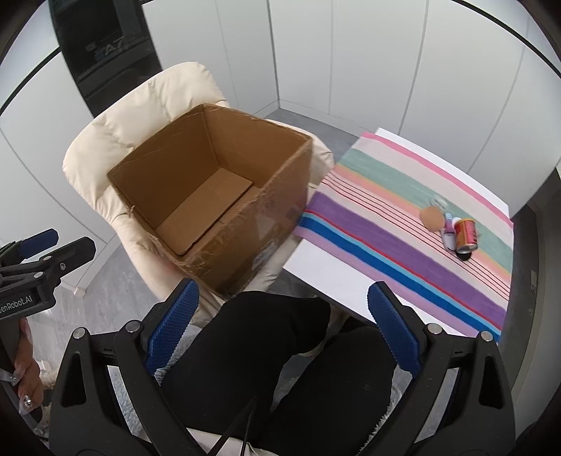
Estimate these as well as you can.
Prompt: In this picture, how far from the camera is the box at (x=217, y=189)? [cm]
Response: Approximately 55.7 cm.

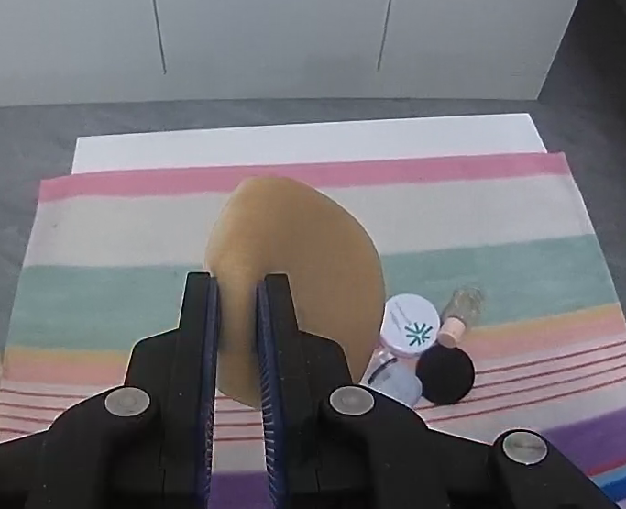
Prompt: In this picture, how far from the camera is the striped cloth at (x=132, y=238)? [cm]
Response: Approximately 52.9 cm.

